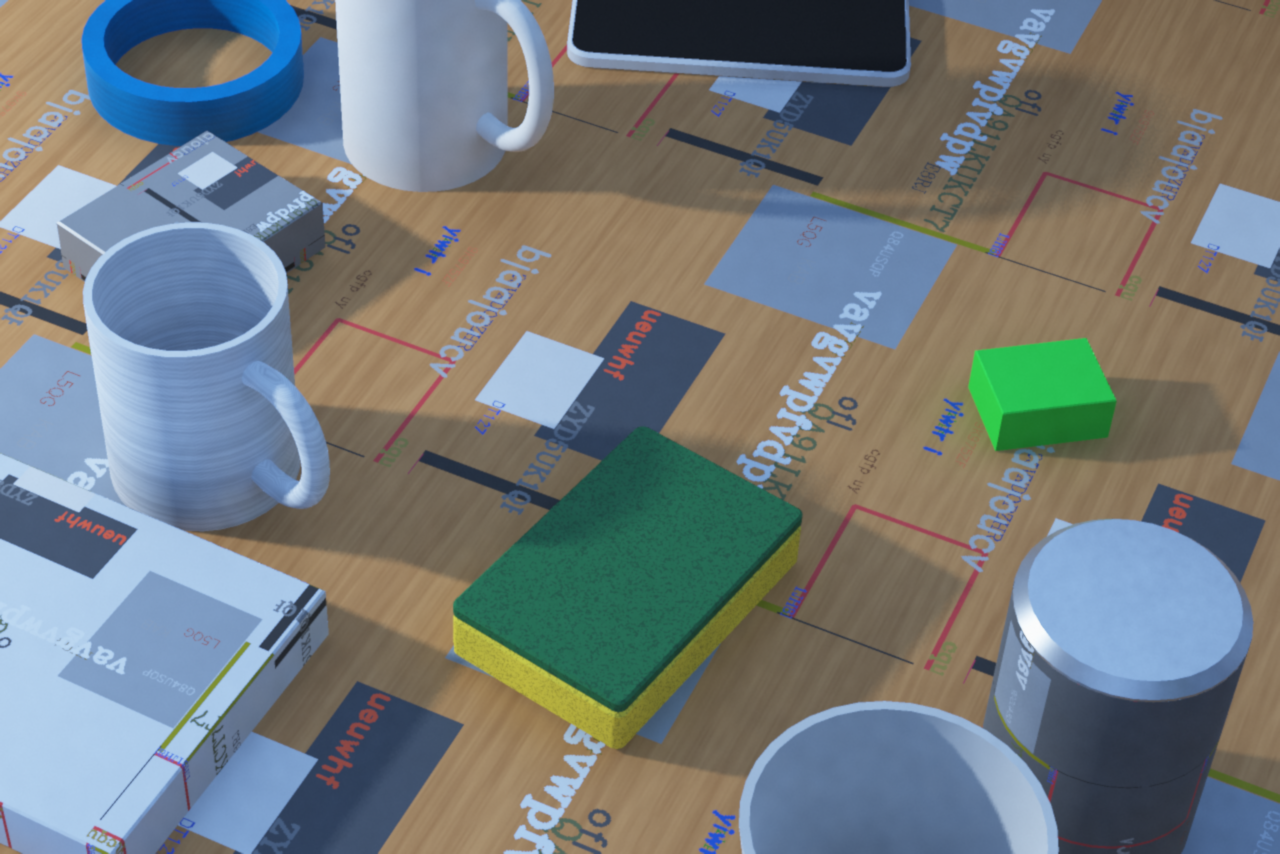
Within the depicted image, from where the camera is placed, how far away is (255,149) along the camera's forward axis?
1091 millimetres

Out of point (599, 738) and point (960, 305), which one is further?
point (960, 305)

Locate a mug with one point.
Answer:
(436, 88)

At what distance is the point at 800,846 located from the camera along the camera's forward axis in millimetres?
782

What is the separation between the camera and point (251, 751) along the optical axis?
0.86 m

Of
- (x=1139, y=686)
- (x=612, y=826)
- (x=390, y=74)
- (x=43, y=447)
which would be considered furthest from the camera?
(x=390, y=74)

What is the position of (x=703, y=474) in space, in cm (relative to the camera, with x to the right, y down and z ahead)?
(2.3, 1.7, 92.6)

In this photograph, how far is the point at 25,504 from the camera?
90.5cm

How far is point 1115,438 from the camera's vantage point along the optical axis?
0.99 metres

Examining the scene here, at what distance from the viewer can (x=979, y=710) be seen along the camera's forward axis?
0.89 meters

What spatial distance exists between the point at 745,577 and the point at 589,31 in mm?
349

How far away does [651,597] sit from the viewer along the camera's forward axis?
0.88 m

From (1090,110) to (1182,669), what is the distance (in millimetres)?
432

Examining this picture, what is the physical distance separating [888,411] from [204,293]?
0.878ft

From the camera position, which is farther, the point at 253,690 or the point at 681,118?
the point at 681,118

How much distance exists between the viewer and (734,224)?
1.07 meters

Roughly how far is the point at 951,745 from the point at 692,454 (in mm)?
206

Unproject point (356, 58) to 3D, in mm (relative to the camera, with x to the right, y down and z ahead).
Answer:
(-116, -151, 1039)
